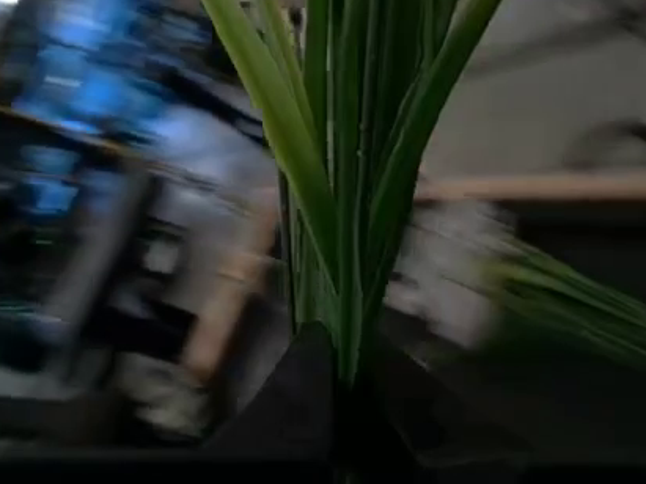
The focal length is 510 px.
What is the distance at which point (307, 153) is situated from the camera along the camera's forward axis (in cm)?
9.4

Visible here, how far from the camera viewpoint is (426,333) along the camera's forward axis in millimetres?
411

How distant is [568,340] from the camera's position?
12.37 inches

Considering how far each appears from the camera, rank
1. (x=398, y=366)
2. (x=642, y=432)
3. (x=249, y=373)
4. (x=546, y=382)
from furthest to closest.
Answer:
(x=249, y=373)
(x=546, y=382)
(x=642, y=432)
(x=398, y=366)

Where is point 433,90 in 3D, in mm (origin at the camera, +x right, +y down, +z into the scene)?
(19, -26, 89)

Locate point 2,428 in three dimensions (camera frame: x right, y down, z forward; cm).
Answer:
(-38.4, 22.3, 58.0)

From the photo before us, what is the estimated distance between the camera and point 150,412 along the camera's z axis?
2.196 ft

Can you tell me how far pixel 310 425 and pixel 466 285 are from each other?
1.048ft

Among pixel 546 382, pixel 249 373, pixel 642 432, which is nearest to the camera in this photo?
pixel 642 432

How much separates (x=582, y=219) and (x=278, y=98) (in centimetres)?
31.1

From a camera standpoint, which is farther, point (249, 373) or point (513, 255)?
point (249, 373)

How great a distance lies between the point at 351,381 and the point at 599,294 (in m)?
0.27

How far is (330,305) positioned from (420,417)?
0.113 ft

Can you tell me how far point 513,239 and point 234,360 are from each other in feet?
1.39

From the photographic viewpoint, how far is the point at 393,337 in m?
0.44

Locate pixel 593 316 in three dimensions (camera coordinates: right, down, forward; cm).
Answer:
(15.5, 4.3, 30.1)

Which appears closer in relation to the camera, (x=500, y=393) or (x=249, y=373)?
(x=500, y=393)

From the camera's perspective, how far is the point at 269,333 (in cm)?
62.5

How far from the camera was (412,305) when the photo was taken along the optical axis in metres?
0.44

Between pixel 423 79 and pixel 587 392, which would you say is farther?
pixel 587 392

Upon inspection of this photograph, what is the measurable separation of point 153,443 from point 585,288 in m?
0.53

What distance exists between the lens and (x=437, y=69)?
89mm

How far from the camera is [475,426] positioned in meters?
0.06
